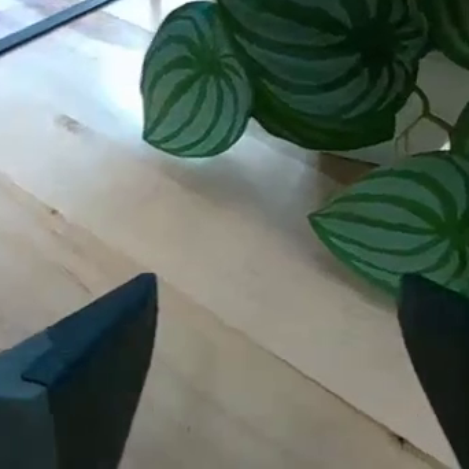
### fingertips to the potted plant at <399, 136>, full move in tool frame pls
right: 40 mm, up: 29 mm, forward: 55 mm

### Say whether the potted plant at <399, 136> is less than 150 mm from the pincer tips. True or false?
true

